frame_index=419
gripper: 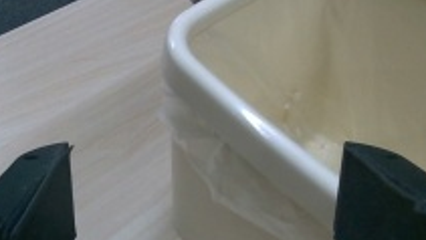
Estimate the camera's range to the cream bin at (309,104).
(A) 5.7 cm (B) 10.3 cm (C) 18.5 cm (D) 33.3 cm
D
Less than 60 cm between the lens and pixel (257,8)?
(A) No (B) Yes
B
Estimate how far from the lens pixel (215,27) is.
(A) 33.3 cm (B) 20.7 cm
B
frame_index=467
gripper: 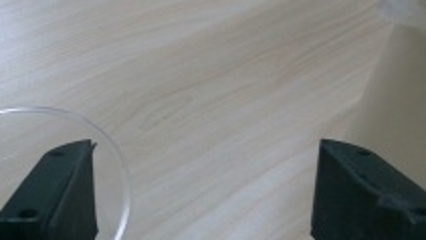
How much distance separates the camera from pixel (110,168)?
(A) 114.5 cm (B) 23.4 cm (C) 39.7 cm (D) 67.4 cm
B
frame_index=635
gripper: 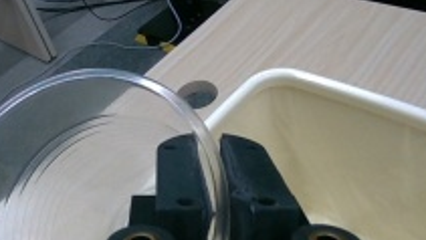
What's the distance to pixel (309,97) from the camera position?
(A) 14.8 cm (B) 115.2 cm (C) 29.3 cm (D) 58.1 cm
C
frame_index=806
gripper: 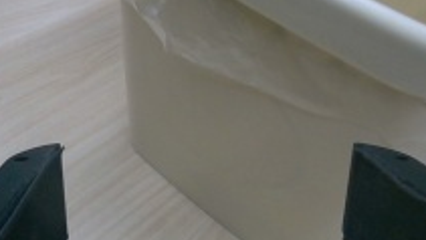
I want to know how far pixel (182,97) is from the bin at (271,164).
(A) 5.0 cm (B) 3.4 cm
A
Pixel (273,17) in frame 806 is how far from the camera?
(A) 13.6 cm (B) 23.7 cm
A
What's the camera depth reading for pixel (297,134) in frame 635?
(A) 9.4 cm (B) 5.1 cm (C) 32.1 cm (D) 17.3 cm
C
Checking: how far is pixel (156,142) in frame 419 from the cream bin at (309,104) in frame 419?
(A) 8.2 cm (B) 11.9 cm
B
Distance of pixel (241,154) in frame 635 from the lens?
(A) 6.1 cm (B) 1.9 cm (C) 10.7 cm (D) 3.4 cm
C
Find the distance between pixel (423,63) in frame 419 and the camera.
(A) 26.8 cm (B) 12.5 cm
A
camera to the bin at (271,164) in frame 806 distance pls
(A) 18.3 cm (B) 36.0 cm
A
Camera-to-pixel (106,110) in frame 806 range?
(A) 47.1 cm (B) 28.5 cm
B
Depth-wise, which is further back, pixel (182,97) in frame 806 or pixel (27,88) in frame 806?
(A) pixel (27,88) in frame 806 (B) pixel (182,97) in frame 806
A
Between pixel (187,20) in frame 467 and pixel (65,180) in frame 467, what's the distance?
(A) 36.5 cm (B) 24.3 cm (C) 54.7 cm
B
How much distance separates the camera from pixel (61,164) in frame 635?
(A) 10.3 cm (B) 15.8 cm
B
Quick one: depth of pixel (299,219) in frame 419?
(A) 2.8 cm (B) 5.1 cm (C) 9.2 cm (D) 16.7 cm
D
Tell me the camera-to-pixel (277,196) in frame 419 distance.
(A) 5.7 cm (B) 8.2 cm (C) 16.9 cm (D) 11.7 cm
C
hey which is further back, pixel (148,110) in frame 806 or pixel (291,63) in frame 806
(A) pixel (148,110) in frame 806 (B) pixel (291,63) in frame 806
A
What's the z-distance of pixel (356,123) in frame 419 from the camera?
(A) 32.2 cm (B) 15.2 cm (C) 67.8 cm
A
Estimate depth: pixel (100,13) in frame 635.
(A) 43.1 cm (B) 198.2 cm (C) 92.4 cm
B
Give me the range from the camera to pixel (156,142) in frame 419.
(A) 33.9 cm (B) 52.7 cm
A
